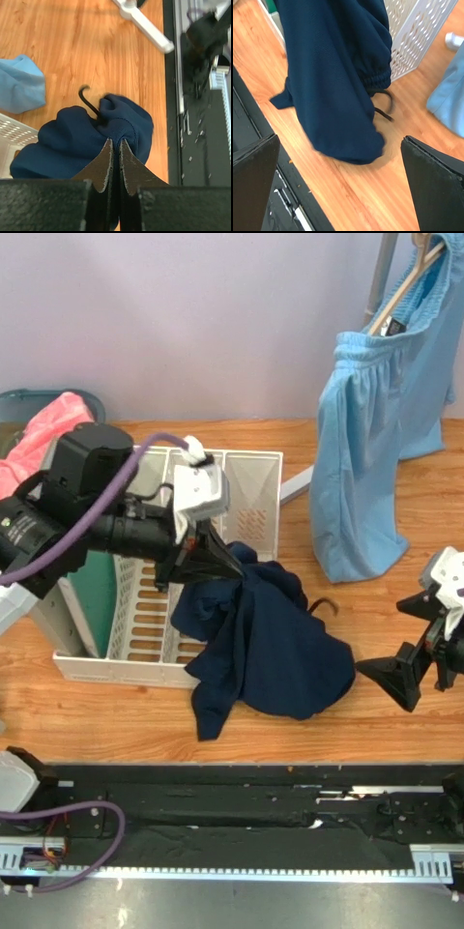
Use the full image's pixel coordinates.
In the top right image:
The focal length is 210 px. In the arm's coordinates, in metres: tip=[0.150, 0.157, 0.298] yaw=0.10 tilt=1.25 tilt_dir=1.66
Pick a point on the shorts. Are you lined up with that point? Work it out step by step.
Shorts: at (336, 71)
Going straight down, the gripper lands at: (339, 174)
Gap right in the picture ≈ -0.004 m
Gap up in the picture ≈ 0.101 m
Picture right, in the arm's axes = (cos(yaw), sin(yaw)) = (cos(0.10), sin(0.10)) = (0.995, 0.100)
Picture up, in the arm's axes = (-sin(yaw), cos(yaw)) = (-0.100, 0.995)
Move = gap right × picture right + gap up × picture up = -0.004 × (0.995, 0.100) + 0.101 × (-0.100, 0.995) = (-0.014, 0.100) m
New position = tip + move = (0.150, 0.157) + (-0.014, 0.100) = (0.136, 0.257) m
Length of the move = √((-0.014)² + 0.100²) = 0.101 m
Lined up (within 0.02 m)? 0.101 ≥ 0.02, so no
